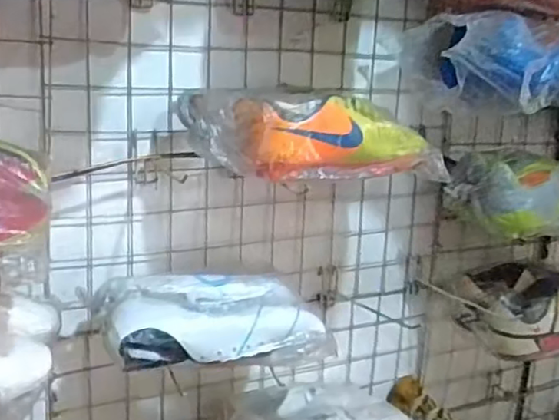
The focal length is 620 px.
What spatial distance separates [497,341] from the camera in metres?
0.909

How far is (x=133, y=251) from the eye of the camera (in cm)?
77.1

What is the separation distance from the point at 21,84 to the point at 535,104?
2.024 ft

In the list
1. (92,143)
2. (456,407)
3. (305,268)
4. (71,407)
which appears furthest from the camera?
(456,407)

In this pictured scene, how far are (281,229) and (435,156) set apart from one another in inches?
9.73

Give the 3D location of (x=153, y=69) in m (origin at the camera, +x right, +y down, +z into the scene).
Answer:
(-0.152, -0.169, 0.727)

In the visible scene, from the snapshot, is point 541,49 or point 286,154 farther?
point 541,49

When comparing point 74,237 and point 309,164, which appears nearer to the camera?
point 309,164

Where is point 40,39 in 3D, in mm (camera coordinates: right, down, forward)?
(-264, -188, 660)

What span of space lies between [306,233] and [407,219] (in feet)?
0.590

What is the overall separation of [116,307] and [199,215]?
0.578 ft

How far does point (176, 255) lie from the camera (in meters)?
0.795

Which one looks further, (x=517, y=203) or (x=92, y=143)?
(x=517, y=203)

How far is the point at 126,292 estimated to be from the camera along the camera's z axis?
0.698 metres

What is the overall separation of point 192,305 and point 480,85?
1.433 feet

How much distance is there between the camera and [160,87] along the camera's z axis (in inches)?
28.99

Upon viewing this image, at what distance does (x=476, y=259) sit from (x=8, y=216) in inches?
30.00

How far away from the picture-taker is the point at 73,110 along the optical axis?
2.278ft

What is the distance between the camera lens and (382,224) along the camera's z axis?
95.1 centimetres

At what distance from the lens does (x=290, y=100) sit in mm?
683

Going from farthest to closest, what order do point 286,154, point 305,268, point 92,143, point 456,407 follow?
point 456,407 > point 305,268 > point 92,143 > point 286,154

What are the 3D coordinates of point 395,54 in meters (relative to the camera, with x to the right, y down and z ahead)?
(0.160, -0.216, 0.852)

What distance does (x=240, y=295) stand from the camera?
2.383ft
